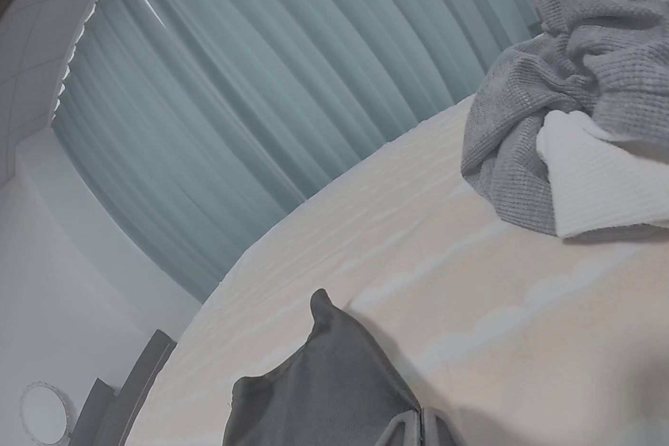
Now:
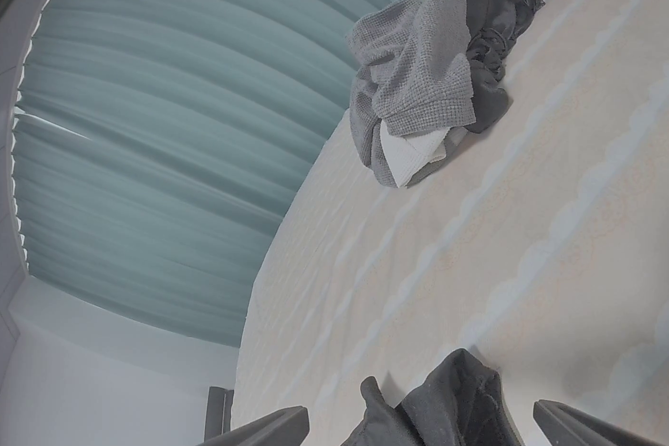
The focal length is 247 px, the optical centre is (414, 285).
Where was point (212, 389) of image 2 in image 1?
[158, 333]
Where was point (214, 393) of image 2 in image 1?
[159, 338]
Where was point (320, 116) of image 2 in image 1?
[392, 116]
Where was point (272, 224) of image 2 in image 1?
[292, 201]
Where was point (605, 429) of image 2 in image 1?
on the gripper
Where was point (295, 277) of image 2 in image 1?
[285, 277]
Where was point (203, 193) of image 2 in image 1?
[239, 136]
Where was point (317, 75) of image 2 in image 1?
[409, 74]
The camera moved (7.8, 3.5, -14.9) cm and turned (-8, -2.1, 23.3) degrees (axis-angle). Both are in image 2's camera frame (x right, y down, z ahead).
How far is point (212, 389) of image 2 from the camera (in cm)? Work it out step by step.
Same point in image 1: (158, 333)
Lens distortion: too large to triangulate
Depth by eye ≈ 177.9 cm
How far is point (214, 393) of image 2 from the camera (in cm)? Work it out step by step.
Same point in image 1: (159, 338)
Lens distortion: too large to triangulate
Depth by eye ≈ 177.1 cm
